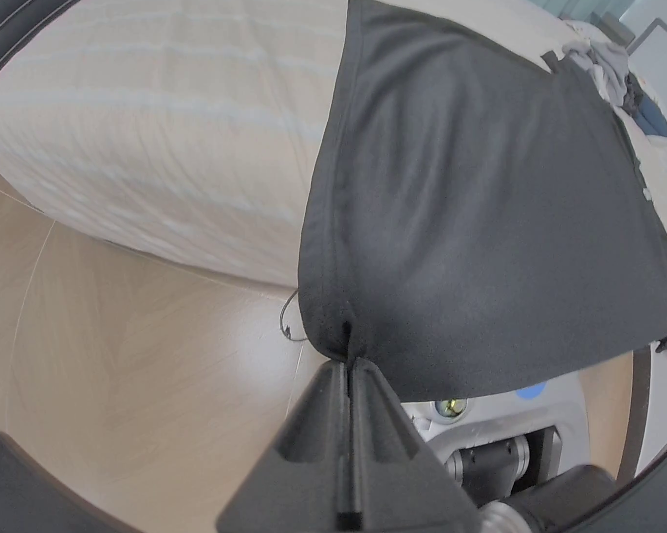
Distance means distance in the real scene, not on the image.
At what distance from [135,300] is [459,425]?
2.155 ft

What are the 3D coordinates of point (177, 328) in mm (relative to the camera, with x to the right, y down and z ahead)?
(-334, 141, 494)

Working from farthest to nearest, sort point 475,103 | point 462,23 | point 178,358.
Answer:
point 178,358
point 462,23
point 475,103

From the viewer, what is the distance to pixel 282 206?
0.615ft

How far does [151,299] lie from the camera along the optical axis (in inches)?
19.63

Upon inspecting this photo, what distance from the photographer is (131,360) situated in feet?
1.500

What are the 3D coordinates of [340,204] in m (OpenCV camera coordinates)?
(0.005, -0.043, 0.171)

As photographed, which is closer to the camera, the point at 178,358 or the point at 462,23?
the point at 462,23

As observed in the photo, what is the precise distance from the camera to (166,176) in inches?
6.99

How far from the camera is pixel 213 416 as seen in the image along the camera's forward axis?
1.509 feet

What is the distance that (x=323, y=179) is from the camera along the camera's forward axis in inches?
6.60

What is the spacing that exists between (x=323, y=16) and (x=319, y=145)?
0.216m

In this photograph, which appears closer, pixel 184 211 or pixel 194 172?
pixel 194 172

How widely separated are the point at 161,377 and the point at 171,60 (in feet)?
1.845

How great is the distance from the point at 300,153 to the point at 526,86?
326 mm

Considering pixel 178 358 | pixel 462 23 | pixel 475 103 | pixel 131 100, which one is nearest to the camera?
pixel 131 100

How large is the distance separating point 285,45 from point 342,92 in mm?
93

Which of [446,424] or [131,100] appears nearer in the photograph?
[131,100]

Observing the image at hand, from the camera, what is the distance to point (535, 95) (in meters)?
0.224

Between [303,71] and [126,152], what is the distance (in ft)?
0.547

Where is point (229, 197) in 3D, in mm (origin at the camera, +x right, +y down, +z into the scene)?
(-82, -53, 186)

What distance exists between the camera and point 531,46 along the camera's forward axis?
1.003 feet

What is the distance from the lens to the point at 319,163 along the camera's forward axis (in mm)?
167
